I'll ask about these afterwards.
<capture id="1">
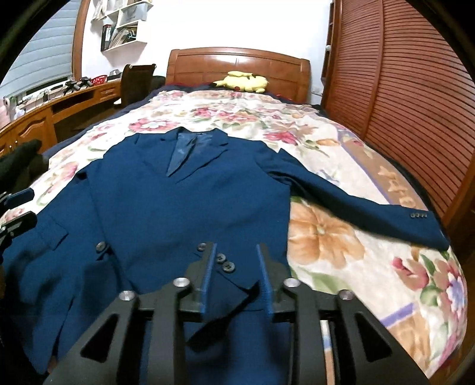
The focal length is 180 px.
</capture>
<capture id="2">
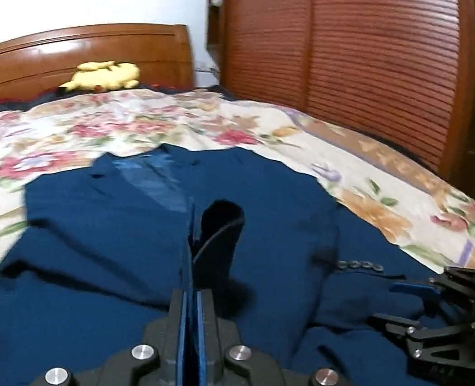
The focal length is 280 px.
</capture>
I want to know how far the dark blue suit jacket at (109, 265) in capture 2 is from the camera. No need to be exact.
Around 0.22 m.
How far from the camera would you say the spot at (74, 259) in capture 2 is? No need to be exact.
The spot at (74, 259) in capture 2 sits about 0.22 m away.
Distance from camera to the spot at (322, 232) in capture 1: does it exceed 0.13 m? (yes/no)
yes
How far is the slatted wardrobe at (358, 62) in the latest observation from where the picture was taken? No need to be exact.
It's about 0.85 m away.
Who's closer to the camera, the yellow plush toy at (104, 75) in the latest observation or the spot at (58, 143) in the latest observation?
The spot at (58, 143) in the latest observation, it seems.
